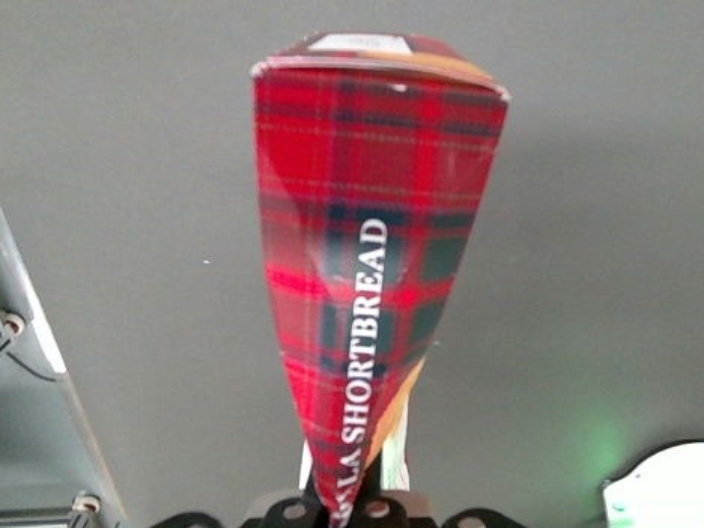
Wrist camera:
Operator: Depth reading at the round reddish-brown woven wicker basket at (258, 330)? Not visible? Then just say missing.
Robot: missing
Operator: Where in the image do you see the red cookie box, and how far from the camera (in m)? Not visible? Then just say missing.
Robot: (369, 248), 0.097 metres
